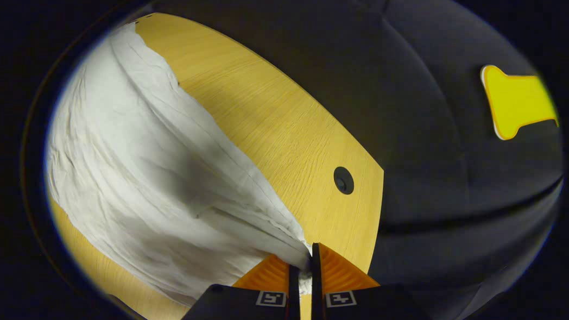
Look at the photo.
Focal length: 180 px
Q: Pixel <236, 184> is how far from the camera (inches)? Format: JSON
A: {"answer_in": 6.1}
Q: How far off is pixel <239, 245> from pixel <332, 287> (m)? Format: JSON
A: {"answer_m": 0.097}
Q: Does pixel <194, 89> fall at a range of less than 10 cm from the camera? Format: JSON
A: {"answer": false}
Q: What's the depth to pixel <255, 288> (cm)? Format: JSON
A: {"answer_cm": 6.8}
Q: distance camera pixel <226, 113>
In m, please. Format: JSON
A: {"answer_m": 0.187}
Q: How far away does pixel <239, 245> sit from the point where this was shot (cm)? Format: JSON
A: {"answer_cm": 13.6}
